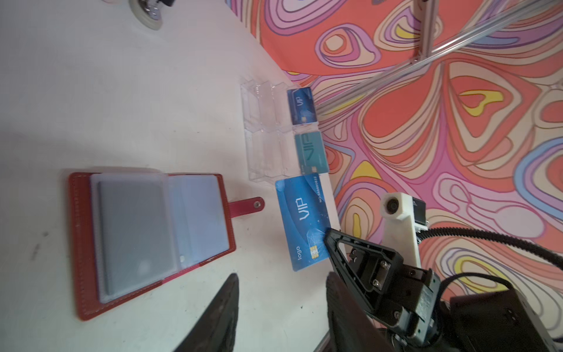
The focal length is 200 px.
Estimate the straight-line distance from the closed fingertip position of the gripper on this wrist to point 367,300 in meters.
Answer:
0.145

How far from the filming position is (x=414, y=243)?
22.8 centimetres

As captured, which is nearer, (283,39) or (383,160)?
(283,39)

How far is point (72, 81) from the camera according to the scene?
0.577ft

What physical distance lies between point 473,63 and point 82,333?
3.448ft

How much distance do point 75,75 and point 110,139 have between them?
0.194 ft

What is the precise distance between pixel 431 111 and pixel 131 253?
0.892 m

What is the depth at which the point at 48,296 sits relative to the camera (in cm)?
13.0

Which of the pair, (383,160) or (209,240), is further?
(383,160)

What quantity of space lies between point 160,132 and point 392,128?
2.571ft

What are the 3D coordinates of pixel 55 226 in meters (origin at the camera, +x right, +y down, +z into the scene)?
(-0.163, 0.036, 0.142)

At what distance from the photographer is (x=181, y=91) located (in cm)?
27.6

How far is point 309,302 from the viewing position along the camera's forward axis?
40.7 cm

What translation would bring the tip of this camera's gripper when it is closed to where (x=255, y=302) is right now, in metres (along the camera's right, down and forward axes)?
(-0.039, 0.124, 0.189)

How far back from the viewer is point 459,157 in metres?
0.636

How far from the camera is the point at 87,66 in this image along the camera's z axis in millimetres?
188

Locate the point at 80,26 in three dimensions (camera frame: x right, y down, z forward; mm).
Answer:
(-198, -135, 193)

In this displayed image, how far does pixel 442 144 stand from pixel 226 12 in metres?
0.747

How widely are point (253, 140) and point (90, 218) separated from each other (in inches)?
10.56

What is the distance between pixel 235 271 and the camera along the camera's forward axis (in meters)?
0.271

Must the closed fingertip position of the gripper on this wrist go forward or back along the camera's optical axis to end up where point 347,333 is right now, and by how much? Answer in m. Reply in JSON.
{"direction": "back", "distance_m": 0.027}

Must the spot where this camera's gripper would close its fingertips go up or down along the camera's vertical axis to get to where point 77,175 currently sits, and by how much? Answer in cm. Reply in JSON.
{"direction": "up", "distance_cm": 4.9}

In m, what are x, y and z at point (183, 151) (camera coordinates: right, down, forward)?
(-0.127, -0.026, 0.253)

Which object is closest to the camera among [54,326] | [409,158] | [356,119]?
[54,326]

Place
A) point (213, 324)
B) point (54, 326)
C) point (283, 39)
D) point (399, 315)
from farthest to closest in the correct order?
1. point (283, 39)
2. point (399, 315)
3. point (54, 326)
4. point (213, 324)

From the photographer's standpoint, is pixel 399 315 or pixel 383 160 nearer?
pixel 399 315

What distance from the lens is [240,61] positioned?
1.444 feet
